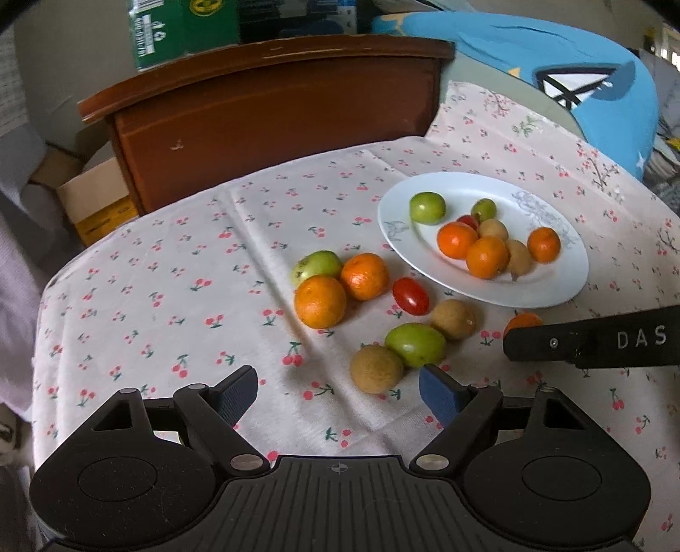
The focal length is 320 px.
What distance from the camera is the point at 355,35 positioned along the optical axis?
28.4 centimetres

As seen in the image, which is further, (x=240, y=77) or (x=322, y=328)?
(x=240, y=77)

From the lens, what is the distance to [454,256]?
229mm

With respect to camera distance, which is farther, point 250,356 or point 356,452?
point 250,356

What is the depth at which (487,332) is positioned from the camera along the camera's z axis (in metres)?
0.195

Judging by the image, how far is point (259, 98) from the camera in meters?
0.304

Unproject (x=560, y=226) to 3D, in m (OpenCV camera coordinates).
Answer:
(0.224, -0.069, 0.262)

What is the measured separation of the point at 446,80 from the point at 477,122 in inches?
3.94

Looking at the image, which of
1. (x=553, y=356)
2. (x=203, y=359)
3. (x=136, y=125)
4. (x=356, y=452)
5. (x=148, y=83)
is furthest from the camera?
(x=136, y=125)

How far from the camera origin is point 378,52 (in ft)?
1.014

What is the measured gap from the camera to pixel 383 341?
0.648ft

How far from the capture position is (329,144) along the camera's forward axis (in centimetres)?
38.9

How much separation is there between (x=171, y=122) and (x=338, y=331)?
0.288m

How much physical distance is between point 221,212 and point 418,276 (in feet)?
0.693

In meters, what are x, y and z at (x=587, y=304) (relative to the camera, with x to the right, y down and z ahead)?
(0.203, 0.009, 0.203)

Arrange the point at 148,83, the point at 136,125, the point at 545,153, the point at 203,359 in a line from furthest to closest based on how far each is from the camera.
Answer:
the point at 545,153
the point at 136,125
the point at 148,83
the point at 203,359

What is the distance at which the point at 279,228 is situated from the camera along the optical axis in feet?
0.930

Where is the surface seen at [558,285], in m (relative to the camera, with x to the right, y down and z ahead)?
(0.172, -0.007, 0.209)

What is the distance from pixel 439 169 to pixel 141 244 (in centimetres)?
36.1

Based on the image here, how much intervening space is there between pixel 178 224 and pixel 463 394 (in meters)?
0.314

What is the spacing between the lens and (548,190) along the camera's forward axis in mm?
317

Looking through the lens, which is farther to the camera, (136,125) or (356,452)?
(136,125)

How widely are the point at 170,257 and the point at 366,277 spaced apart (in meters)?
0.188
